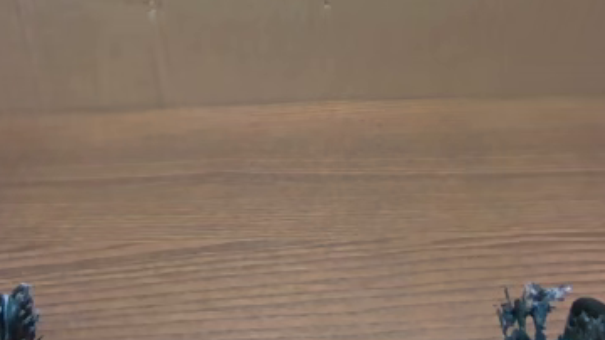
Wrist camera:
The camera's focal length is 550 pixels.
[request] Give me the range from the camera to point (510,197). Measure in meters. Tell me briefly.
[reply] Roughly 0.447 m from the viewpoint.
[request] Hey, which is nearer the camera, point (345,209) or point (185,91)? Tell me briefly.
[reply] Going with point (345,209).
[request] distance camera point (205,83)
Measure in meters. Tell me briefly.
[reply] Point (205,83) sits about 0.625 m away.
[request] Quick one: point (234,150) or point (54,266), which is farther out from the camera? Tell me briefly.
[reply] Probably point (234,150).
